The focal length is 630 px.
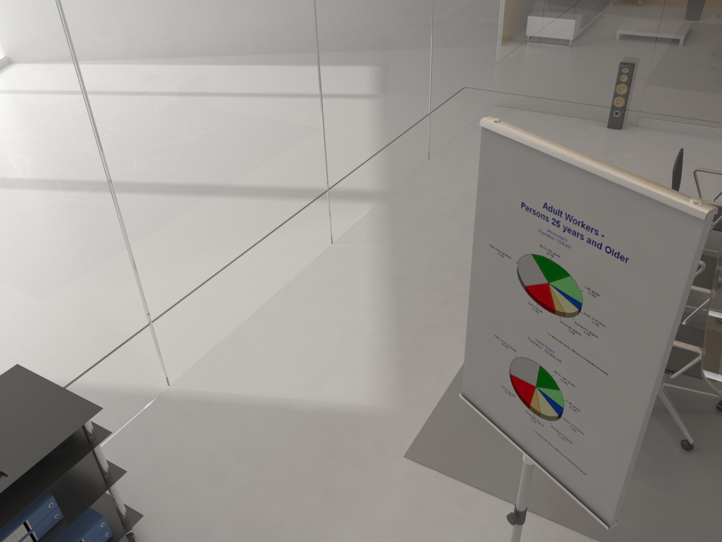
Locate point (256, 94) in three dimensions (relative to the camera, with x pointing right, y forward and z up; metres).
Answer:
(-0.65, 3.87, 1.09)

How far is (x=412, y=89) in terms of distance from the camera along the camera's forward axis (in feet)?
18.9

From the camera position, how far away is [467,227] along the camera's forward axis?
17.5ft

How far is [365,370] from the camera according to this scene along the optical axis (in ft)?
12.9

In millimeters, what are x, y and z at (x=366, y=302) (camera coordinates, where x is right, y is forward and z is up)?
(43, 4517, -227)

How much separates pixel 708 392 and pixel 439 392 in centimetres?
157

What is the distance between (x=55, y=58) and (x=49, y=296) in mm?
1073

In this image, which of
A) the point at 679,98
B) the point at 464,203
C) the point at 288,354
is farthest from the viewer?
the point at 679,98

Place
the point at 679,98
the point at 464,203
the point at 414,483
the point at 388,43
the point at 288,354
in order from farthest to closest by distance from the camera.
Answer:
the point at 679,98 → the point at 464,203 → the point at 388,43 → the point at 288,354 → the point at 414,483

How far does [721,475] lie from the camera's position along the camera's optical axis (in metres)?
3.19

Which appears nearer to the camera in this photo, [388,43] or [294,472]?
[294,472]

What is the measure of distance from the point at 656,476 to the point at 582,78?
517cm

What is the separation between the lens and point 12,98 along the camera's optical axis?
2.55 metres

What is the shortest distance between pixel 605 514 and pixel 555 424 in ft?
0.94

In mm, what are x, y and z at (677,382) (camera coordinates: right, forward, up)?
(1891, 3738, -668)

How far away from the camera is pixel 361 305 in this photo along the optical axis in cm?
449

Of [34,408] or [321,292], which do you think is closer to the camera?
[34,408]

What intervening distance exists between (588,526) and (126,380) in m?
2.54

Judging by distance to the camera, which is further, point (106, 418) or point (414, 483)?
point (106, 418)

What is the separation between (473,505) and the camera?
3.10 meters

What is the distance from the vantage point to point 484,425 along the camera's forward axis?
351cm

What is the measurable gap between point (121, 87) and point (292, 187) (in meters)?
1.64

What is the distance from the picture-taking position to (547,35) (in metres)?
7.07
